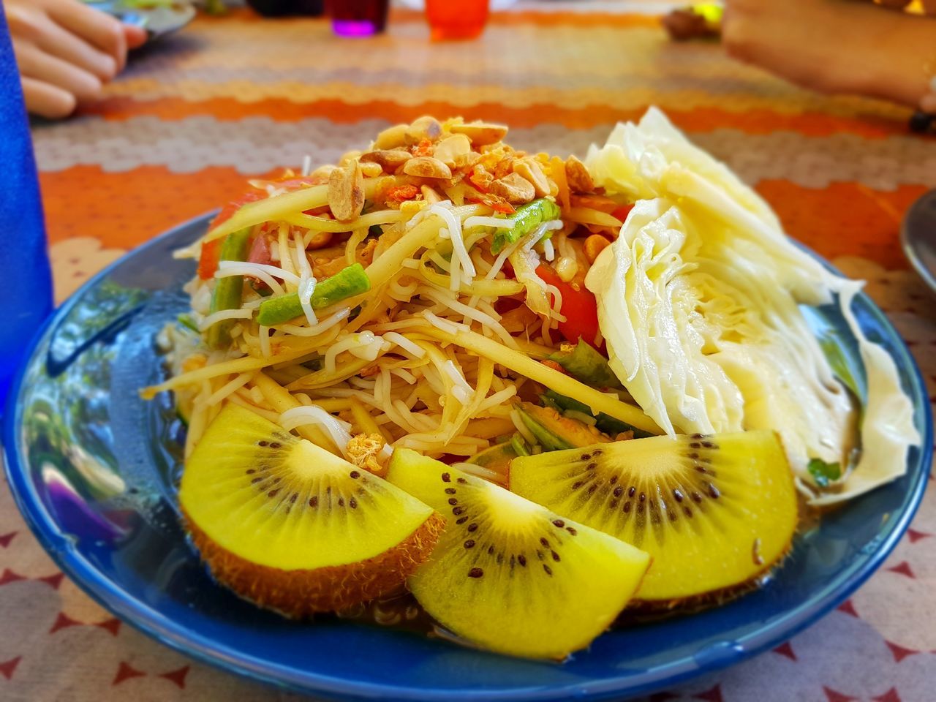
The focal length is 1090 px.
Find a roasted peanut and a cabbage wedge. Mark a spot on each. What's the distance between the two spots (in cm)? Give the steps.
Roasted peanut: at (346, 192), depth ≈ 28.0 cm
Cabbage wedge: at (734, 318), depth ≈ 31.6 cm
Gap across the image ≈ 11.3 cm
Depth gap = 31.6 - 28.0 = 3.6 cm
Straight-line distance = √(gap across the image² + depth gap²) = √(11.3² + 3.6²) = 11.9 cm
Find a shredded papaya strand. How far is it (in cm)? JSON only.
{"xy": [547, 376], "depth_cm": 27.3}
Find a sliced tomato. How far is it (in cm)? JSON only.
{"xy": [216, 243], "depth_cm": 29.9}
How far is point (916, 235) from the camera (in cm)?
37.4
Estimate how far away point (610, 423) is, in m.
0.275
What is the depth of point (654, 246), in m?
0.294
